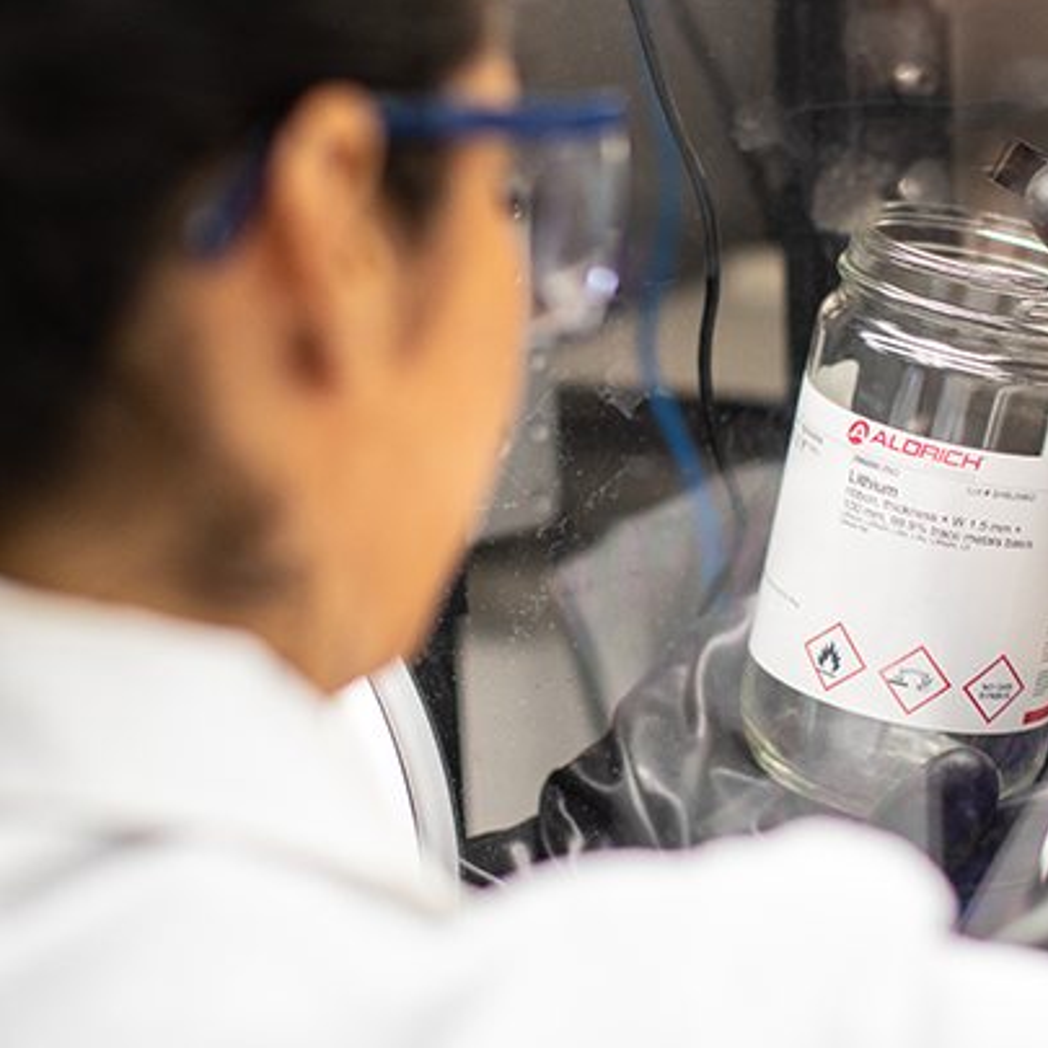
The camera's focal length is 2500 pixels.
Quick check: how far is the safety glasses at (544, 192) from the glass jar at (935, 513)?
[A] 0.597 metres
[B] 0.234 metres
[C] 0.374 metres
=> B
